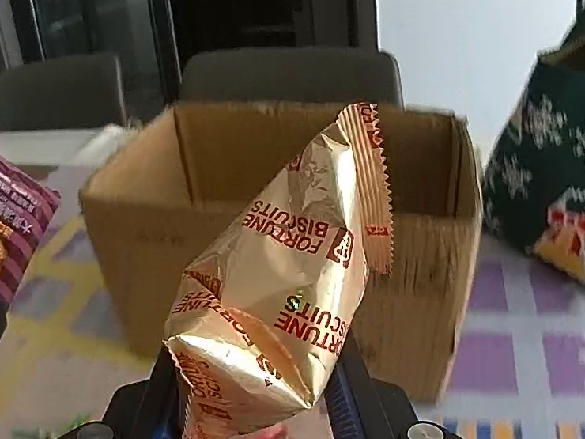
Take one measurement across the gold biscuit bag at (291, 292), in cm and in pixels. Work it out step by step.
Real size ≈ 3.4 cm
Edges: (226, 229), (343, 342)
Size in the image = √((343 - 226)² + (342 - 229)²) = 163 px
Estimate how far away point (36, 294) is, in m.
0.442
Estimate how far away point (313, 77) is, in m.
0.743
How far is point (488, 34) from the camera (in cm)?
122.0
